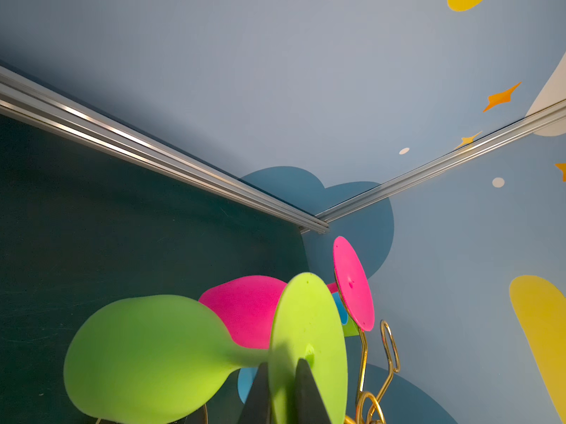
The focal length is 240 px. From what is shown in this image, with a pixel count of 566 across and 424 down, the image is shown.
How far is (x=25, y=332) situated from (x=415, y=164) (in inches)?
33.01

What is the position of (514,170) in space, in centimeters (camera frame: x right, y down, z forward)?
(60.1, -9.9, 63.3)

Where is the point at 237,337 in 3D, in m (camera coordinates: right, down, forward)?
(-0.042, 0.108, 0.208)

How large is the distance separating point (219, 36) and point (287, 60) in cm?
9.0

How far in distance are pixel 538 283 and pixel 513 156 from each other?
0.304 metres

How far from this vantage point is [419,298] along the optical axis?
68.8 centimetres

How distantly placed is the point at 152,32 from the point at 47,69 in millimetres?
125

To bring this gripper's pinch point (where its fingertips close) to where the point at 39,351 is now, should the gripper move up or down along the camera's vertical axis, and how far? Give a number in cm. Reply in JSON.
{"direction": "down", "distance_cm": 7.1}

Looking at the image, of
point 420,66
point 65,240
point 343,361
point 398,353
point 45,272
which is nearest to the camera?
point 343,361

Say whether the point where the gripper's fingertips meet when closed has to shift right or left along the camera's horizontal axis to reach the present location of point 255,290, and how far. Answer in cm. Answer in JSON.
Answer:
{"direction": "left", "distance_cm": 2.7}

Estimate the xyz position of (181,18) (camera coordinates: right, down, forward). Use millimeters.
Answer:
(-106, -186, 268)

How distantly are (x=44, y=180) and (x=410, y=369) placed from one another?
891mm

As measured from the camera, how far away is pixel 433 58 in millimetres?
387

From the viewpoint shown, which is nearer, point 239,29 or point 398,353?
point 239,29

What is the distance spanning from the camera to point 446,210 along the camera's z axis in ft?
2.282

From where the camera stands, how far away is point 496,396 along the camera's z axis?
0.558 m

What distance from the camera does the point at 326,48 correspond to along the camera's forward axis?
334mm

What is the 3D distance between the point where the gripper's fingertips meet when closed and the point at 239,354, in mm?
26

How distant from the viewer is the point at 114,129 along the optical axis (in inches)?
12.62

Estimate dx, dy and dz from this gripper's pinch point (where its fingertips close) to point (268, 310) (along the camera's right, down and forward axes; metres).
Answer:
(-0.013, 0.027, 0.128)

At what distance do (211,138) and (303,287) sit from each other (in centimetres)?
38.0

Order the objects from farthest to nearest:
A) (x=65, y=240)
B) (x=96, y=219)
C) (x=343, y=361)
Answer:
1. (x=96, y=219)
2. (x=65, y=240)
3. (x=343, y=361)

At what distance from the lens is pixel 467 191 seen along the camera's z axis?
67.8 cm

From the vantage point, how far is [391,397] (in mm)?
672

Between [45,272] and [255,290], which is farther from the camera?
[45,272]

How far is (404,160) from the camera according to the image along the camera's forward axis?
67.0 centimetres

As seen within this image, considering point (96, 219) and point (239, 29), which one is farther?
point (96, 219)
